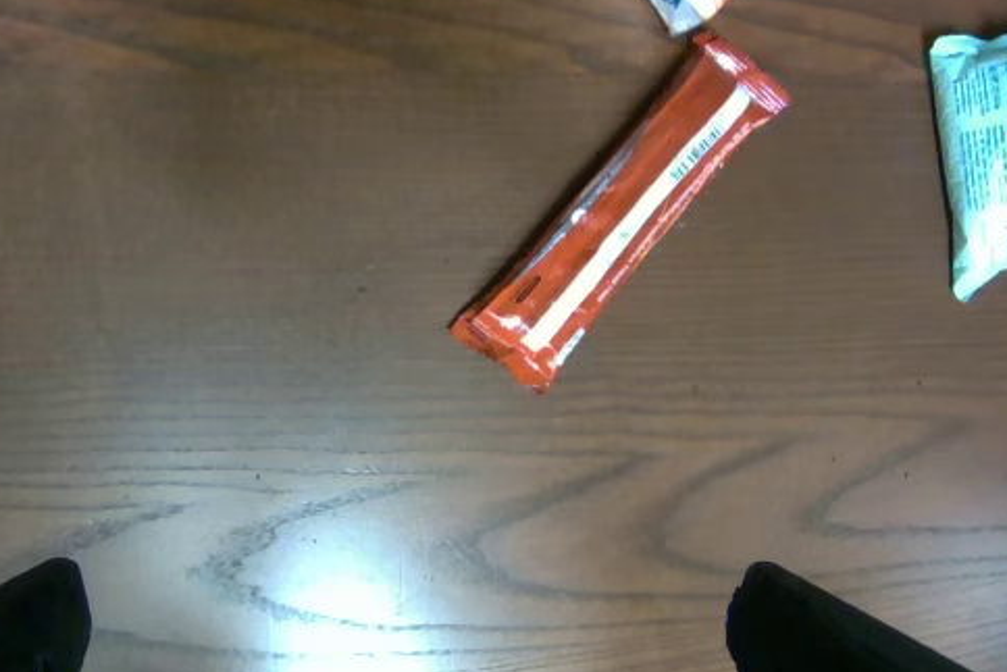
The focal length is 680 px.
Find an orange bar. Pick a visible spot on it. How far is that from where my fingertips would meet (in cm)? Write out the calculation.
Where the fingertips would meet: at (397, 600), depth: about 9.5 cm
Orange bar: at (618, 215), depth: about 29.4 cm
Forward = object depth - fingertip depth = 29.4 - 9.5 = 19.9 cm
Right of the fingertips: about 9.4 cm
Down from the fingertips: about -9.8 cm
Total distance = sqrt(forward^2 + right^2 + down^2) = sqrt(19.9^2 + 9.4^2 + (-9.8)^2) = 24.1 cm
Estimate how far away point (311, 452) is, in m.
0.301
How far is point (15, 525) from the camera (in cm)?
28.0
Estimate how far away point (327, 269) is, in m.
0.292
